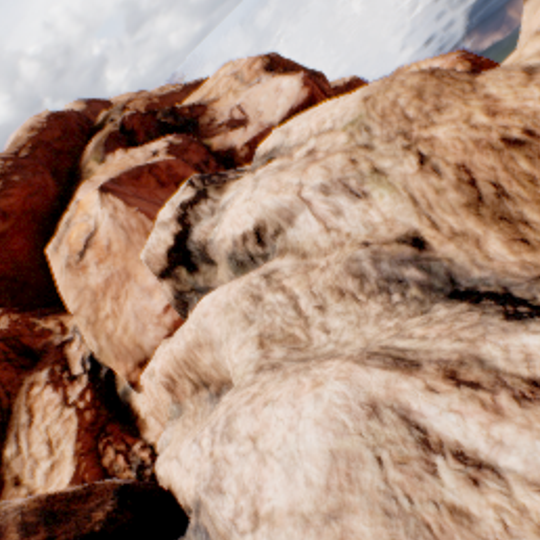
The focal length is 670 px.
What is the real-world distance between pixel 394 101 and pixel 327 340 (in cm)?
181

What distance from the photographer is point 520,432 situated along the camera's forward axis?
265 centimetres

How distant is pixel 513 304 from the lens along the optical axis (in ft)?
10.8

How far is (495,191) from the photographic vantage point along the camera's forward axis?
152 inches

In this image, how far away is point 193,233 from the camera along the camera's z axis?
634 centimetres

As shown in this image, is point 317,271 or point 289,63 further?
point 289,63

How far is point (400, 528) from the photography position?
2584 millimetres

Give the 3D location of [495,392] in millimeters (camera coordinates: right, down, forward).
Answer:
(966, 534, 2819)

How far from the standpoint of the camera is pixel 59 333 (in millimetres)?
37976

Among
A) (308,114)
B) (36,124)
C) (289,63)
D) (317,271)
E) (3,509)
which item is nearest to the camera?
(317,271)

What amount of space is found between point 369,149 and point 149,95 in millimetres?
65120

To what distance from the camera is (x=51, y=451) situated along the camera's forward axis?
34937mm

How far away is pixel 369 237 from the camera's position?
425 cm

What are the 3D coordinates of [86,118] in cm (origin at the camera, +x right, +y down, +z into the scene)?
(-1489, -1200, 5662)

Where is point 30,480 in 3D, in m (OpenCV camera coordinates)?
(-12.96, 11.47, 35.25)

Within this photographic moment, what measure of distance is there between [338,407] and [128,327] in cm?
3012

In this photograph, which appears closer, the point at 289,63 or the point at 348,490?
the point at 348,490

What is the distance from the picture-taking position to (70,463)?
3402cm

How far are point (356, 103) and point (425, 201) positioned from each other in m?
1.29

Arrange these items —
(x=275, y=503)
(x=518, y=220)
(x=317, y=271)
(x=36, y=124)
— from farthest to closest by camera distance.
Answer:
(x=36, y=124) > (x=317, y=271) > (x=518, y=220) > (x=275, y=503)

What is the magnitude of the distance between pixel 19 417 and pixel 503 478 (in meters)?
37.5

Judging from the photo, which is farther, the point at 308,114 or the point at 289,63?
the point at 289,63

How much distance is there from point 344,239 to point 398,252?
0.55 metres
